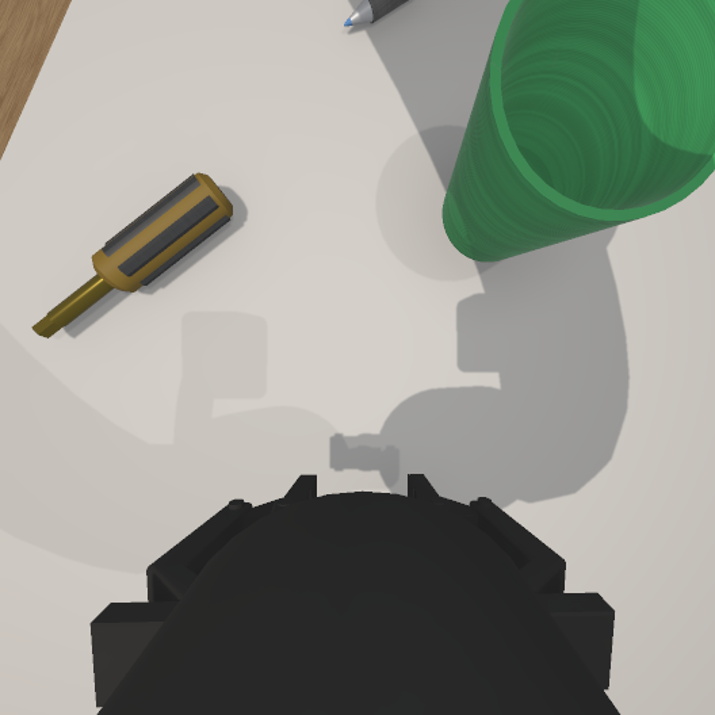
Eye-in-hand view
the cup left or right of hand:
Right
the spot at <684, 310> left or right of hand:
Right
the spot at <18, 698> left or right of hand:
Left
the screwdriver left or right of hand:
Left
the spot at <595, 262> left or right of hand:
Right
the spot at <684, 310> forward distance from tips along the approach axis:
5.5 cm
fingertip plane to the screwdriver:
2.8 cm
